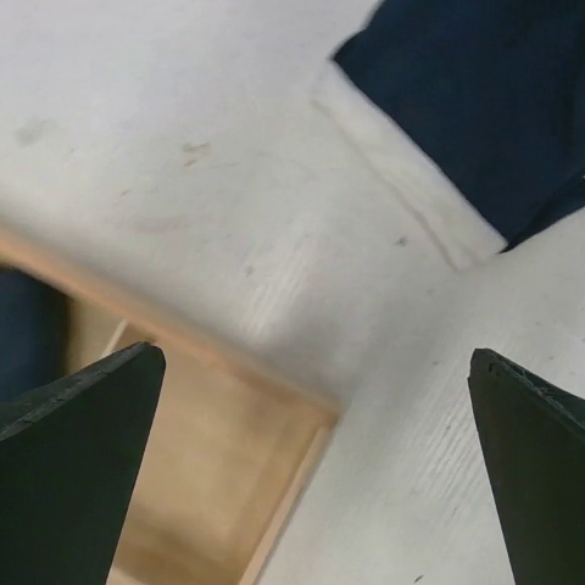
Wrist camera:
<question>1 inch forward along the gripper axis — would that still leave it short of the navy fabric located at (5, 311)? Reply YES or NO.</question>
<answer>YES</answer>
<question>Checking alignment with the navy fabric located at (5, 311): does the arm go left or right?</question>
<answer>Left.</answer>
